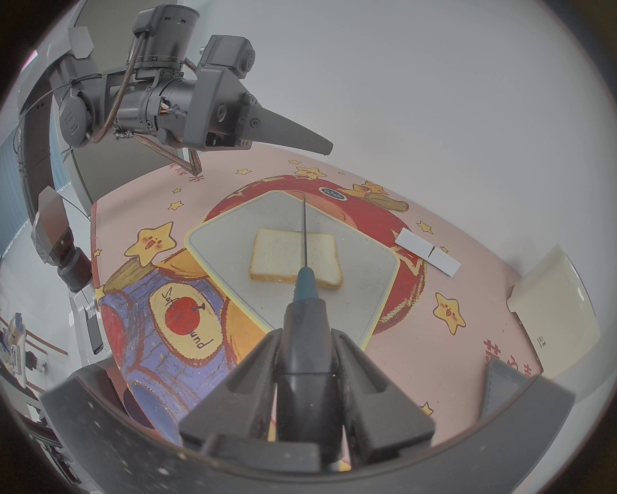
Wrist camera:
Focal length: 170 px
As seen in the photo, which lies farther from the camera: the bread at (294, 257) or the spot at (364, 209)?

The spot at (364, 209).

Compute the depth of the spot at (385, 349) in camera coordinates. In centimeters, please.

14.1 cm.

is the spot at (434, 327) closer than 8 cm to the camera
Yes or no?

No.

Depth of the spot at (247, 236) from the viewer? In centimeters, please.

21.8 cm.

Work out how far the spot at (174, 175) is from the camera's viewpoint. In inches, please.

12.9 in.

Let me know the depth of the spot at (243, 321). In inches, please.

5.7 in.

